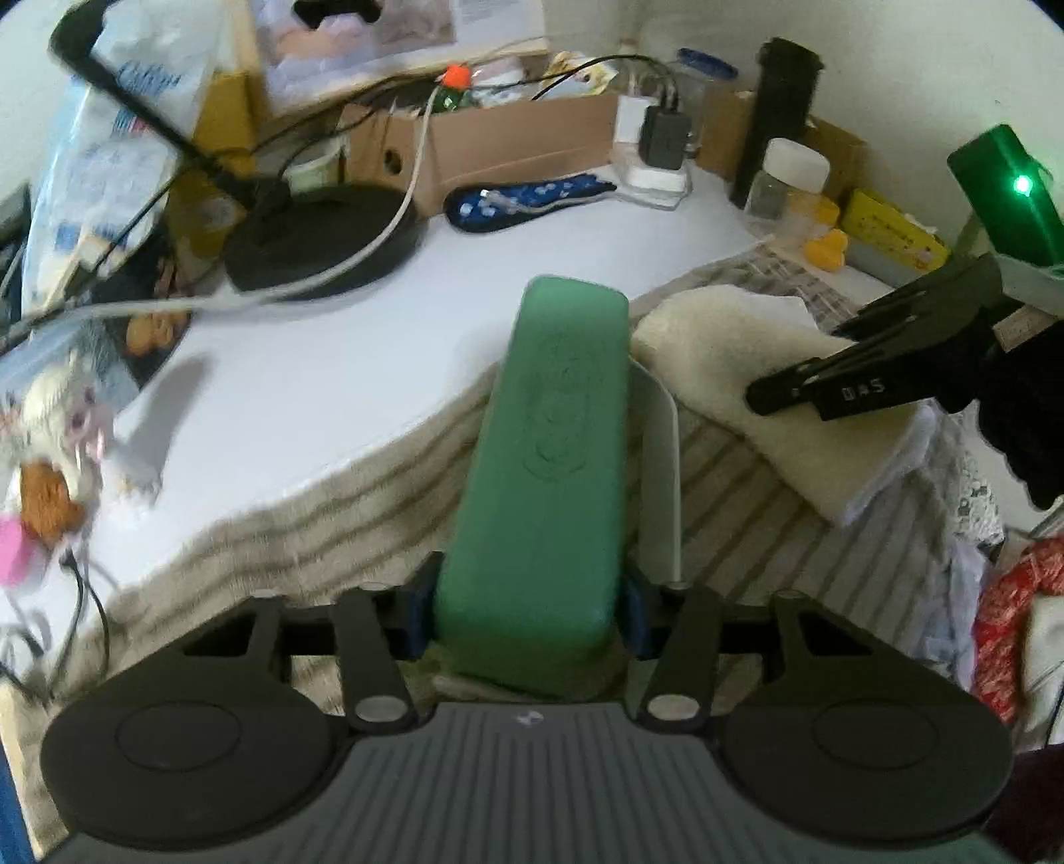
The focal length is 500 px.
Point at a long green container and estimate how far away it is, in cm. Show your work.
Location: (552, 466)
Edge pixels: (470, 466), (626, 504)
Size in pixels = sqrt((626 - 470)**2 + (504 - 466)**2) = 161 px
True size ~ 4.5 cm
Distance = focal length * true size / size in pixels = 500 * 4.5 / 161 = 14.0 cm
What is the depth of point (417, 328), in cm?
30.7
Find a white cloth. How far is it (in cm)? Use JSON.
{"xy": [752, 373], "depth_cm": 23.8}
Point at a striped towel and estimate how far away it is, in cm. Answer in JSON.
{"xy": [320, 526], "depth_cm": 20.9}
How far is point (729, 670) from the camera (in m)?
0.18
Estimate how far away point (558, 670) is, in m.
0.12
